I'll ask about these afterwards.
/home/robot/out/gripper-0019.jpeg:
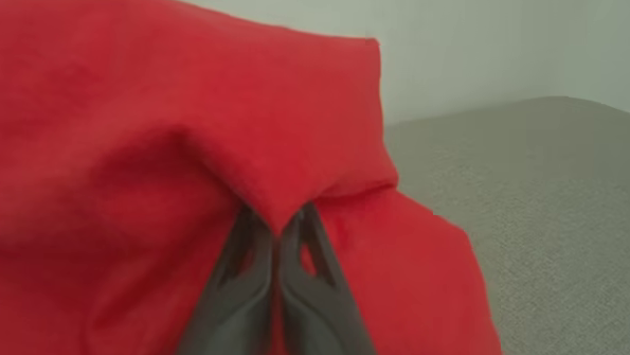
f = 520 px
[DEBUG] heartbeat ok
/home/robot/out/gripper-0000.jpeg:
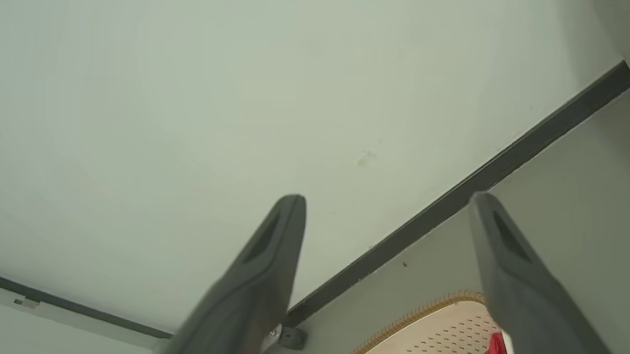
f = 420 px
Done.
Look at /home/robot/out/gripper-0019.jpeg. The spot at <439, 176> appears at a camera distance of 0.49 m.
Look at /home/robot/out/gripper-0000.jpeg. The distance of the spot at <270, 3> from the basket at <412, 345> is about 0.46 m.
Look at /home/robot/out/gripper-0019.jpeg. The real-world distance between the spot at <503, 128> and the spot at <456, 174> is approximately 0.18 m.
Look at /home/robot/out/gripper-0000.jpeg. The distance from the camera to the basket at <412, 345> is 0.51 m.
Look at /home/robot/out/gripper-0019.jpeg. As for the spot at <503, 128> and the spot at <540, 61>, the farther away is the spot at <540, 61>.
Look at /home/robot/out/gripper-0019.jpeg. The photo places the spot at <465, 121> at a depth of 0.64 m.
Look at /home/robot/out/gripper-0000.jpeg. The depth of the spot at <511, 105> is 0.57 m.
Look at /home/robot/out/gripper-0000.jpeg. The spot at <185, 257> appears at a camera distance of 0.82 m.
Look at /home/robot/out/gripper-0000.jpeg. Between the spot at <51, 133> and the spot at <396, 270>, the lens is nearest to the spot at <51, 133>.
